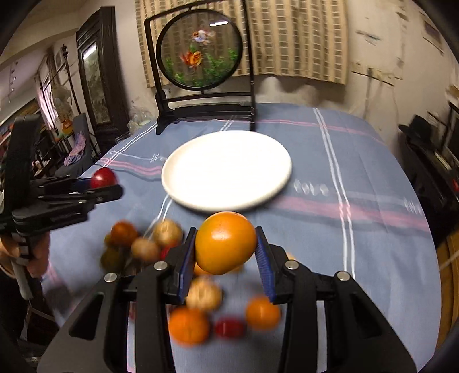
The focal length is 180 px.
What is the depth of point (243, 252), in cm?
9.8
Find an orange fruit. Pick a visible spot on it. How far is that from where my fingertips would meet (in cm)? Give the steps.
Where the fingertips would meet: pixel (228, 236), depth ~ 12.9 cm
Orange fruit: pixel (225, 242), depth ~ 9.6 cm
Forward = object depth - fingertip depth = 9.6 - 12.9 = -3.3 cm
Right of the fingertips ~ -0.2 cm
Down from the fingertips ~ -0.5 cm
Straight-line distance = sqrt(forward**2 + right**2 + down**2) = sqrt((-3.3)**2 + (-0.2)**2 + (-0.5)**2) = 3.3 cm
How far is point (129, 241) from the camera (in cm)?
23.1
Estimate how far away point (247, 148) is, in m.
0.406
